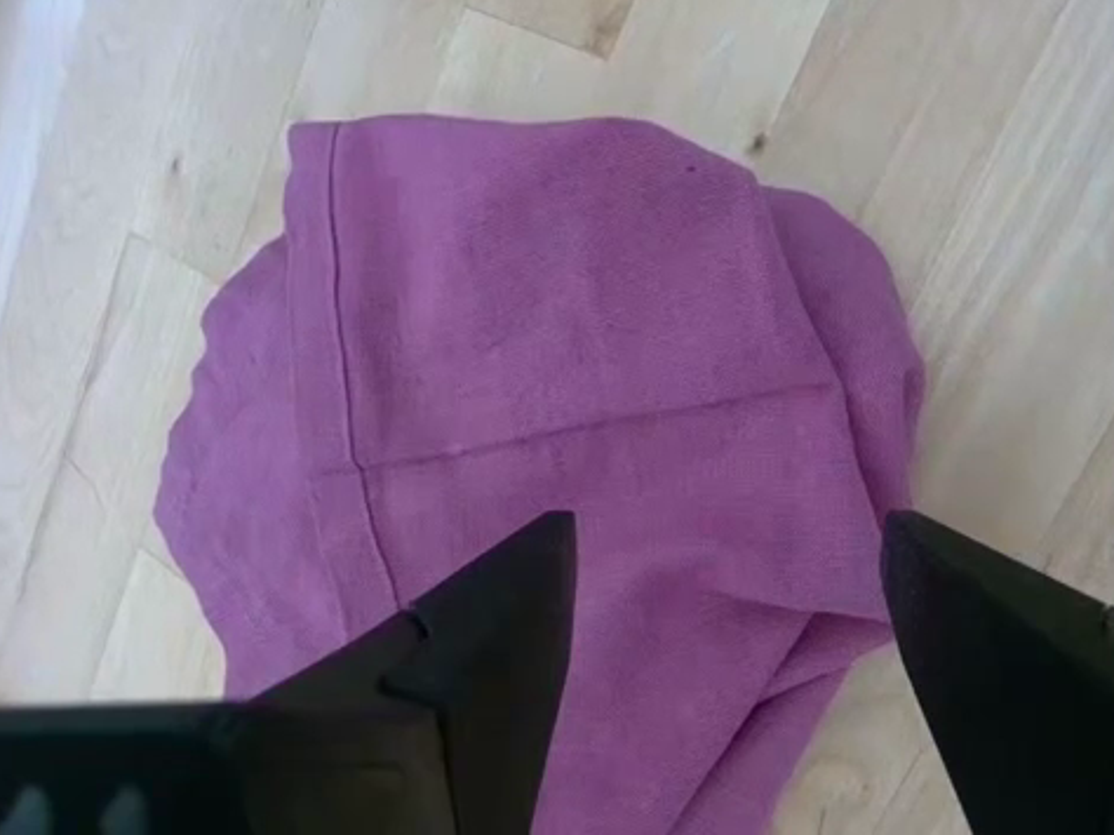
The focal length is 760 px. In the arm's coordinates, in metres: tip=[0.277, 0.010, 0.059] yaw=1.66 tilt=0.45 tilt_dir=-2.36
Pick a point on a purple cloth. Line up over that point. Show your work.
Purple cloth: pixel (567, 389)
Going straight down, the gripper lands at: (786, 510)
Error right in the picture: about -0.047 m
Error up in the picture: about 0.024 m
Picture right, in the arm's axes = (cos(yaw), sin(yaw)) = (cos(1.66), sin(1.66)) = (-0.089, 0.996)
Picture up, in the arm's axes = (-sin(yaw), cos(yaw)) = (-0.996, -0.089)
Move = error right * picture right + error up * picture up = -0.047 * (-0.089, 0.996) + 0.024 * (-0.996, -0.089) = (-0.020, -0.049) m
New position = tip + move = (0.277, 0.010) + (-0.020, -0.049) = (0.257, -0.039) m
Distance to move = sqrt((-0.020)^2 + (-0.049)^2) = 0.053 m
Lined up already (within 0.02 m)? 0.053 >= 0.02, so no
